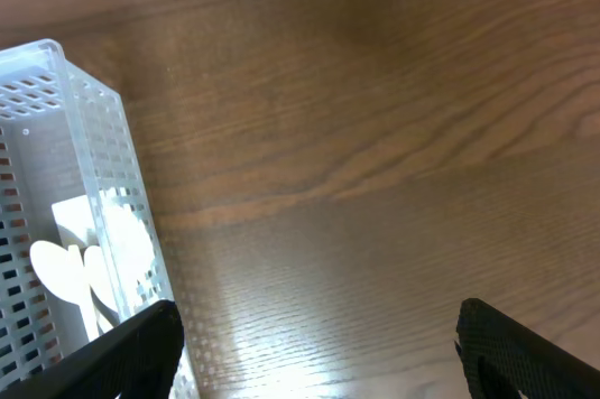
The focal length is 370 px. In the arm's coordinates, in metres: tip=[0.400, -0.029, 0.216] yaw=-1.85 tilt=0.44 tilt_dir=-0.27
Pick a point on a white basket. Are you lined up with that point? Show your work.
White basket: pixel (45, 150)
Spot straight below the gripper: (315, 238)
Error right in the picture ≈ -0.241 m
Error up in the picture ≈ 0.076 m
Picture right, in the arm's axes = (cos(yaw), sin(yaw)) = (cos(-1.85), sin(-1.85)) = (-0.276, -0.961)
Picture up, in the arm's axes = (-sin(yaw), cos(yaw)) = (0.961, -0.276)
Move = error right · picture right + error up · picture up = -0.241 · (-0.276, -0.961) + 0.076 · (0.961, -0.276) = (0.140, 0.211) m
Target = tip + move = (0.400, -0.029) + (0.140, 0.211) = (0.540, 0.182) m
Distance to move = √(0.140² + 0.211²) = 0.253 m
Lined up (within 0.02 m)? 0.253 ≥ 0.02, so no
